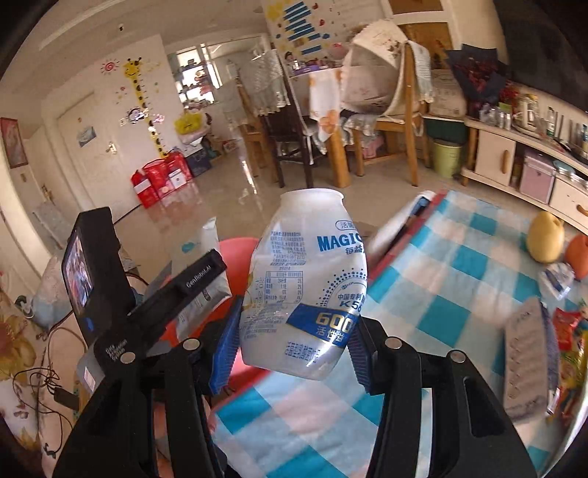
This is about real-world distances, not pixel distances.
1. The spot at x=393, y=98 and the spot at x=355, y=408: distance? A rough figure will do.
Around 133 centimeters
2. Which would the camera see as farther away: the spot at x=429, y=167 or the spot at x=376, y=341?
The spot at x=429, y=167
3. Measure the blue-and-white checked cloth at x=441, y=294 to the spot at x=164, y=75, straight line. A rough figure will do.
Around 363 centimeters
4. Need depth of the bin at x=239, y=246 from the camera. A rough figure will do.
Around 36 centimeters
